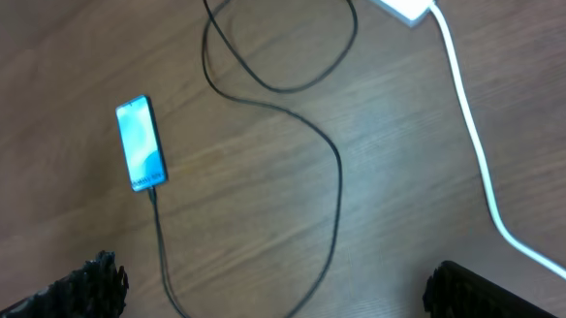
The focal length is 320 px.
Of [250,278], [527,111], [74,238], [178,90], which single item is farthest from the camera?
[74,238]

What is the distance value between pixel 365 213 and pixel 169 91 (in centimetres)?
38.1

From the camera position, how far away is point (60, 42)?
25.20 inches

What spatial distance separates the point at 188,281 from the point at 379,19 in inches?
19.34

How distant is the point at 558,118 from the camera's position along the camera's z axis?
360 mm

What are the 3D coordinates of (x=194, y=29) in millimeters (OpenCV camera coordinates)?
(-150, -219, 533)

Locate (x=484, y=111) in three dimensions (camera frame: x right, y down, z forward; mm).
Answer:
(248, -58, 384)

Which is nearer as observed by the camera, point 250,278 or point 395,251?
point 395,251

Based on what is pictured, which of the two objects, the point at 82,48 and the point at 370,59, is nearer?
the point at 370,59

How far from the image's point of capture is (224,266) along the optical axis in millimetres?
490

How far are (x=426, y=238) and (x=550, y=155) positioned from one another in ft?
0.556

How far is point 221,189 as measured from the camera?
0.498 metres

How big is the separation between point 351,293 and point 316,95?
0.280 m

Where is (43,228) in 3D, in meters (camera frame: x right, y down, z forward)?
(-0.483, 0.140, 0.627)

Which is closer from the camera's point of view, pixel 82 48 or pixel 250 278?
pixel 250 278

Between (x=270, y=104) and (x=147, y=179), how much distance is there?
25.0 cm

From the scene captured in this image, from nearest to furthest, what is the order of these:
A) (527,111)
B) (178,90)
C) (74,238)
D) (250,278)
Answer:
1. (527,111)
2. (250,278)
3. (178,90)
4. (74,238)

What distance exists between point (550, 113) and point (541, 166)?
2.44 inches

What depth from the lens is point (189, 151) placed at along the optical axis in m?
0.522

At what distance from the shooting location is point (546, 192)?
0.360m

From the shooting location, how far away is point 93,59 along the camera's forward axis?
23.88 inches

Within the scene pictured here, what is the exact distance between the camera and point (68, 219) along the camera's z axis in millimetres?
605

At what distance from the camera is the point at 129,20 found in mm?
582
